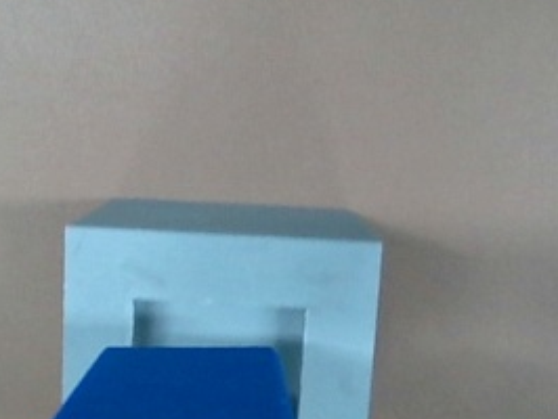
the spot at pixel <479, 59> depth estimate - 30.3 centimetres
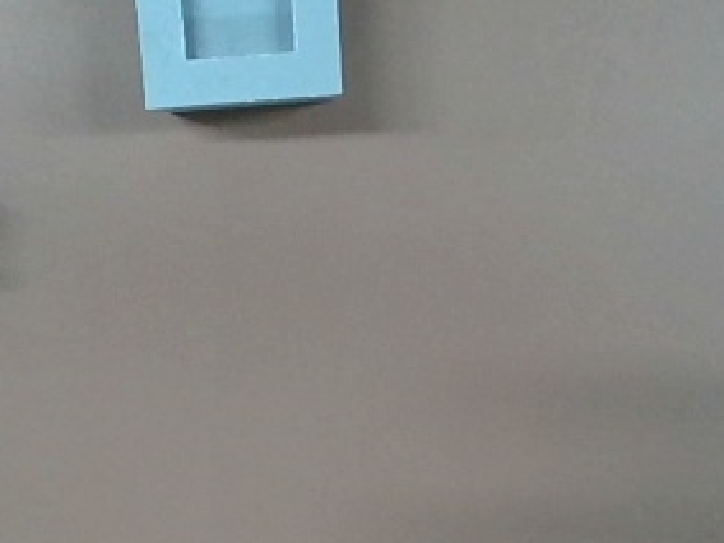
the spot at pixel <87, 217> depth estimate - 53.4 centimetres
